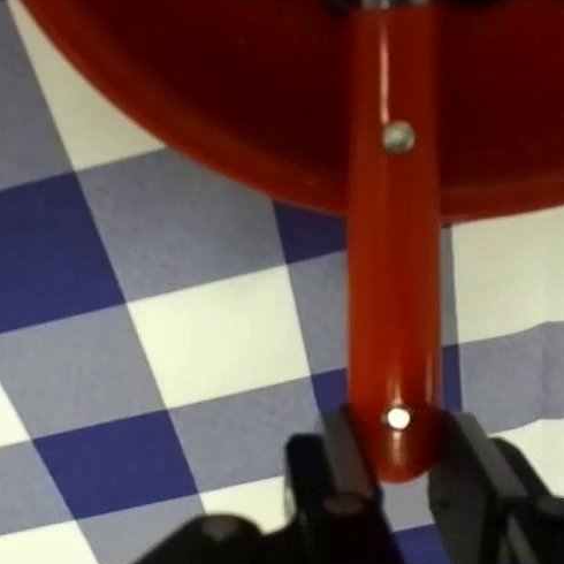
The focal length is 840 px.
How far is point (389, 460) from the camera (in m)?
0.160
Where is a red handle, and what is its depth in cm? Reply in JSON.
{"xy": [394, 221], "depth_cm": 15.3}
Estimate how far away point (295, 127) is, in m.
0.163
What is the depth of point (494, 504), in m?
0.132
